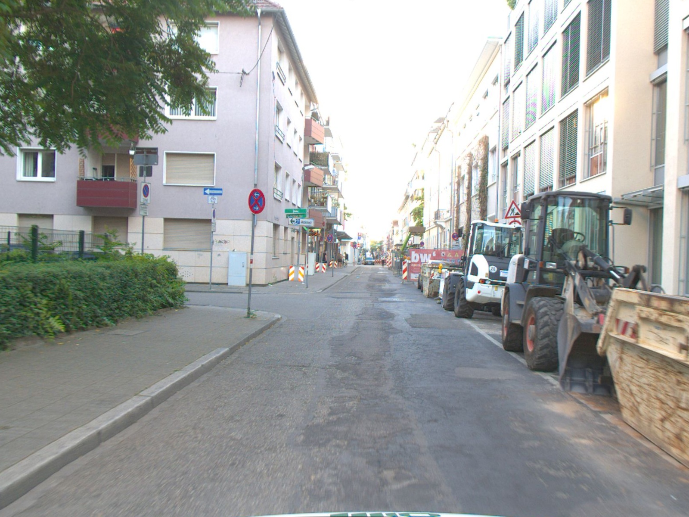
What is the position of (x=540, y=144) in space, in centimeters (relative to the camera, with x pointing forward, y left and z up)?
(2921, -825, 458)

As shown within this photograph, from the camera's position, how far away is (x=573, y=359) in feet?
27.9

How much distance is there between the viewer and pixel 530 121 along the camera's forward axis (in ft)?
101

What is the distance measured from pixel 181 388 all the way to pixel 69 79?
1072cm

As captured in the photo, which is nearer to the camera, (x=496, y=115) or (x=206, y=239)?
(x=206, y=239)

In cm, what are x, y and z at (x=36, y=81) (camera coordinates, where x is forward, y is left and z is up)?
(1418, 627, 343)

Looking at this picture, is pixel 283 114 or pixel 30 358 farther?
pixel 283 114

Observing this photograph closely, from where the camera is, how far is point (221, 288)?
28.0 metres

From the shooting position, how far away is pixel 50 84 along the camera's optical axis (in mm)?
14409

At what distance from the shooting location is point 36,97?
16967 millimetres

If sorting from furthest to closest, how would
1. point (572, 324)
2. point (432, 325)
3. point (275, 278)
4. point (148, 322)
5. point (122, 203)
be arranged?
1. point (275, 278)
2. point (122, 203)
3. point (432, 325)
4. point (148, 322)
5. point (572, 324)

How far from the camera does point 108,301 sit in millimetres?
13077

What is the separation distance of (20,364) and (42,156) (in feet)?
83.8

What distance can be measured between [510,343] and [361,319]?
424 centimetres

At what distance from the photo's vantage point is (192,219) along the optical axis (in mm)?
30972

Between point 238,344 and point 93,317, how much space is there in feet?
9.07

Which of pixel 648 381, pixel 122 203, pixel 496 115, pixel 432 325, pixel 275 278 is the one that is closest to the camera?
pixel 648 381

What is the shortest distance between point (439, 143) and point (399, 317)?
2407 inches

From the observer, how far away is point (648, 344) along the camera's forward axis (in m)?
6.35

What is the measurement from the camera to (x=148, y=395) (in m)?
7.16

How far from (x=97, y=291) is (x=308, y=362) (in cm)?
475

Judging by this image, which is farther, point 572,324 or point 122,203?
point 122,203

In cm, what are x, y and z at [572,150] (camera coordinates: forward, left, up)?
(2461, -808, 364)
